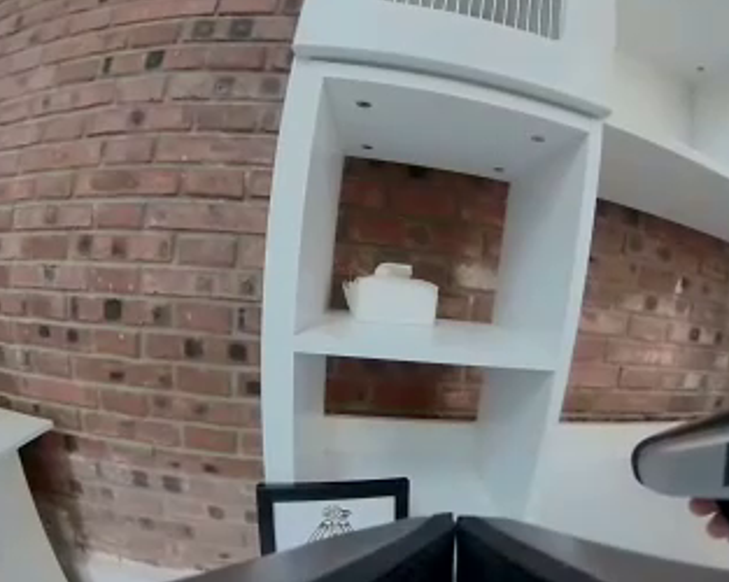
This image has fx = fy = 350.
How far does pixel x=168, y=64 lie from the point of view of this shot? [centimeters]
61.3cm
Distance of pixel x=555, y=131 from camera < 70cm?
yes
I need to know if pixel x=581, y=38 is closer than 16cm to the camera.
no
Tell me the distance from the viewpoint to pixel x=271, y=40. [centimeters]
60.7cm
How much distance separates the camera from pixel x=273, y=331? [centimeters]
31.9cm
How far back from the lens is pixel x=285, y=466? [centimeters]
32.7cm
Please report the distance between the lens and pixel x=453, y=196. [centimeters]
61.5cm
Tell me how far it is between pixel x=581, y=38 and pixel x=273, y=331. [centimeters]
40.8cm
